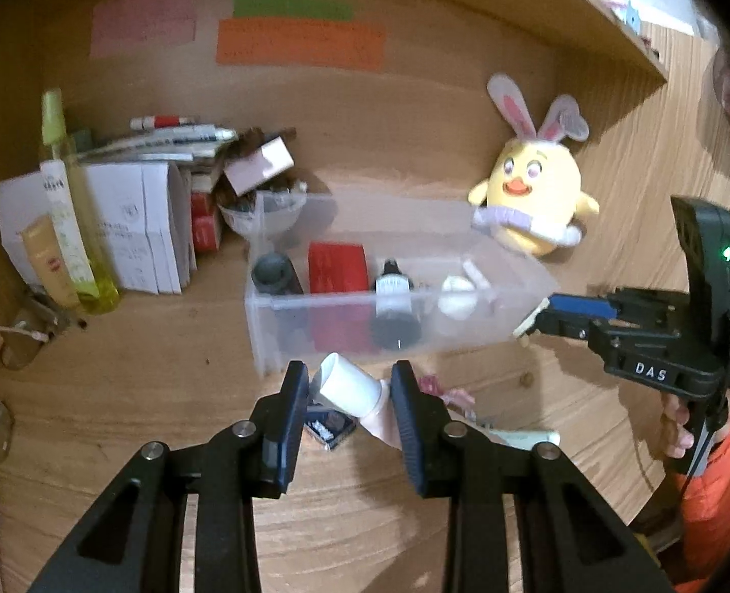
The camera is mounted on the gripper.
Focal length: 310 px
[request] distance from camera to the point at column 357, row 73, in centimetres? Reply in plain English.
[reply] Along the camera's viewing axis, the point at column 357, row 73 is 32.3 cm out.
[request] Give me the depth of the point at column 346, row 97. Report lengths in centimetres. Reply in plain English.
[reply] From the viewpoint of this photo, the point at column 346, row 97 is 34.2 cm away.
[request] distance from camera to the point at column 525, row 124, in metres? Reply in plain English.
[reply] The camera is separated from the point at column 525, row 124 by 0.380 m.
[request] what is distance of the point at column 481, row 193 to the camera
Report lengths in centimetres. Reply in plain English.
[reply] From the lens, the point at column 481, row 193 is about 46.5 cm away.
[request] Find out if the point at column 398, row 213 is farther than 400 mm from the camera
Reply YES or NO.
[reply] NO.
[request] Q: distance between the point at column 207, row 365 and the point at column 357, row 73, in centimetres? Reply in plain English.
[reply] The distance separating the point at column 207, row 365 and the point at column 357, row 73 is roughly 37.2 cm.
